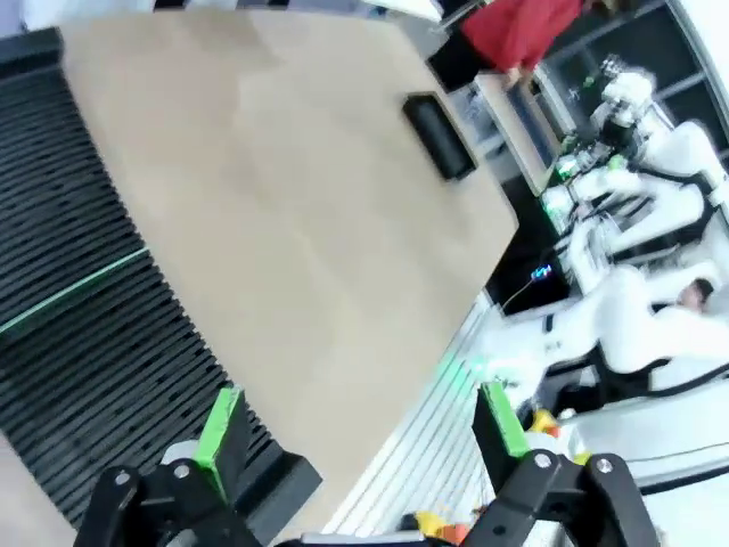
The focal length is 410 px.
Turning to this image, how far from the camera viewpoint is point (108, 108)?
1.040 ft

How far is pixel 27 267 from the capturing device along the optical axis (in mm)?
219

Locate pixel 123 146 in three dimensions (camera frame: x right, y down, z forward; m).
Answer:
(-0.221, -0.123, 0.322)

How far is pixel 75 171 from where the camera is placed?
10.41 inches

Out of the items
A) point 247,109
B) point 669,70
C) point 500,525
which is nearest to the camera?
point 500,525

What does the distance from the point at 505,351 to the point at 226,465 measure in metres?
0.89

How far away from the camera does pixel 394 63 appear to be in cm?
78.9

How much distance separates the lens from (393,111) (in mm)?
706

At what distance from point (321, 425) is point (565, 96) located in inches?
177.77

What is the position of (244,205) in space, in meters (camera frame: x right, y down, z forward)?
(-0.123, -0.076, 0.408)

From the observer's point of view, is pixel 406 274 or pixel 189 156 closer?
pixel 189 156

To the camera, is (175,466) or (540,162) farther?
(540,162)

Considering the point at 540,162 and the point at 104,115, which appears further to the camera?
the point at 540,162

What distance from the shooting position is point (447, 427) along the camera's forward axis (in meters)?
0.77

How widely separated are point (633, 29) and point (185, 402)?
466.3 centimetres

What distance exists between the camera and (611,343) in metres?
0.73

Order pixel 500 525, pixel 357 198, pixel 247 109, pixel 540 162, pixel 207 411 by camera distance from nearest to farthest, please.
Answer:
1. pixel 500 525
2. pixel 207 411
3. pixel 247 109
4. pixel 357 198
5. pixel 540 162

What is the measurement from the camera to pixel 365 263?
1.697ft

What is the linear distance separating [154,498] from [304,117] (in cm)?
51.9

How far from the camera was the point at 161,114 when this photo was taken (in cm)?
36.1

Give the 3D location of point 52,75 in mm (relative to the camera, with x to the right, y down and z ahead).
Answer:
(-275, -180, 258)

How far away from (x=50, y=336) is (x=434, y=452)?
2.230 ft

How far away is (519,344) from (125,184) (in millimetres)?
840
